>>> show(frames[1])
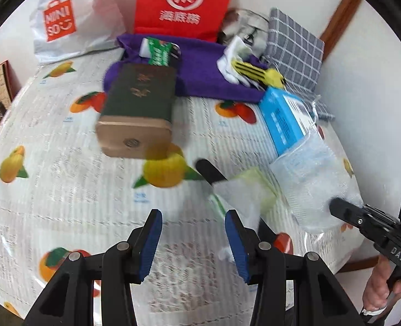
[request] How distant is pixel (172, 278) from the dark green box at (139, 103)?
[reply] The straight-line distance between the dark green box at (139, 103) and pixel (172, 278) is 184 mm.
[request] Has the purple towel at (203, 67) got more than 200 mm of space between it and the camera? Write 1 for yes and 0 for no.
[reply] 1
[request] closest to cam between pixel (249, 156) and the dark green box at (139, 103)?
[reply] From the camera's viewpoint, the closer of pixel (249, 156) and the dark green box at (139, 103) is the dark green box at (139, 103).
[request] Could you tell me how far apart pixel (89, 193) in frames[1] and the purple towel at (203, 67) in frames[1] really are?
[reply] The distance separating pixel (89, 193) in frames[1] and the purple towel at (203, 67) in frames[1] is roughly 333 mm.
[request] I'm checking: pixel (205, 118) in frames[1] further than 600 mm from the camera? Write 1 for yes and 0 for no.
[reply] 0
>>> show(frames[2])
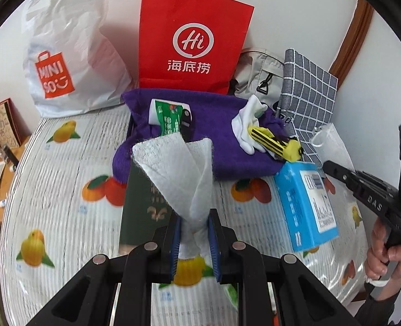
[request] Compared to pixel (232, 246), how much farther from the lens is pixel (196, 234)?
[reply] Relative to the camera, pixel (196, 234) is deeper than pixel (232, 246) by 42 mm.
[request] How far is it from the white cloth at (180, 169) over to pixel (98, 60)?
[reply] The distance separating the white cloth at (180, 169) and pixel (98, 60) is roughly 279 mm.
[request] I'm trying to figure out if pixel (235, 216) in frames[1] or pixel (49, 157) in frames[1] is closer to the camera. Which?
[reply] Between pixel (49, 157) in frames[1] and pixel (235, 216) in frames[1], the nearer to the camera turns out to be pixel (235, 216) in frames[1].
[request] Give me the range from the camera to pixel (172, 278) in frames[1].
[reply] Along the camera's viewing axis, pixel (172, 278) in frames[1] is 142 mm out.
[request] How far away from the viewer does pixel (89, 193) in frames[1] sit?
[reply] The camera depth at pixel (89, 193) in frames[1] is 158 mm.
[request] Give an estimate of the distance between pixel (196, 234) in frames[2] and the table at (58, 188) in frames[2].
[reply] distance from pixel (196, 234) in frames[2] to the table at (58, 188) in frames[2] is roughly 252 mm
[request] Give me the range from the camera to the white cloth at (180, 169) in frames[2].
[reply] The estimated depth of the white cloth at (180, 169) in frames[2] from the camera is 115 mm.
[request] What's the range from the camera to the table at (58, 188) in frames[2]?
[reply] Relative to the camera, the table at (58, 188) in frames[2] sits at a depth of 207 mm.
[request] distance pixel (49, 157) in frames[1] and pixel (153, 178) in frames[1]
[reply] Going straight from pixel (49, 157) in frames[1] to pixel (153, 178) in frames[1] covers 154 mm.
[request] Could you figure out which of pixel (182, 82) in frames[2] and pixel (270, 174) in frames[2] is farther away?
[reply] Looking at pixel (182, 82) in frames[2] and pixel (270, 174) in frames[2], the one further back is pixel (182, 82) in frames[2].
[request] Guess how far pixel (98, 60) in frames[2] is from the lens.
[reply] The estimated depth of pixel (98, 60) in frames[2] from the camera is 223 mm.
